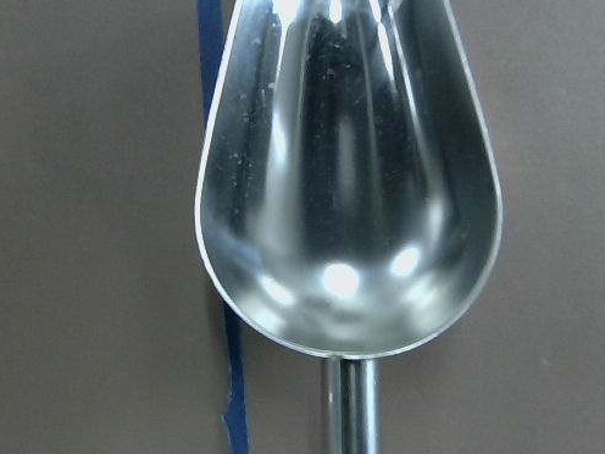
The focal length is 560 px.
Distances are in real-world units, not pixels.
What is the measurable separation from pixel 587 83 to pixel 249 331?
0.548 ft

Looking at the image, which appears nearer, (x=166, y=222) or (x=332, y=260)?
(x=332, y=260)

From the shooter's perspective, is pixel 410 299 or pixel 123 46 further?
pixel 123 46

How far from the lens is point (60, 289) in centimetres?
22.7

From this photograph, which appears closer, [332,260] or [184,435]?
[332,260]

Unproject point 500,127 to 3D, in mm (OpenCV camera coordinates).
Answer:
(79, -40, 224)

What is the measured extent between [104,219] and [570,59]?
0.197m

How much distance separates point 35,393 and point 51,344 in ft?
0.067

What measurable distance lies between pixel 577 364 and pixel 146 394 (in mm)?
171

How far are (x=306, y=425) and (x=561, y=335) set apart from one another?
107mm

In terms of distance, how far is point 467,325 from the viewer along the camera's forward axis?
0.223m

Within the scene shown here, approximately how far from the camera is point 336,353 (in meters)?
0.189

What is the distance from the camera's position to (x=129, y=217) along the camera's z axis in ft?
0.744

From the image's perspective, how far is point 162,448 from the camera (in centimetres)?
22.6

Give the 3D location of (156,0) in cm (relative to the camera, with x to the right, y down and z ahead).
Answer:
(-5.9, -9.2, 22.7)

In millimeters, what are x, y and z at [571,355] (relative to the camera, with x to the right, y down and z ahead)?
(106, 51, 223)

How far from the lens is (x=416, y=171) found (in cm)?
20.4

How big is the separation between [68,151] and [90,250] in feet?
0.134

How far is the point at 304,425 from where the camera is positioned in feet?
0.734

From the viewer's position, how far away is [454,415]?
223 mm

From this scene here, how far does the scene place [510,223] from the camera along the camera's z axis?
0.732 feet
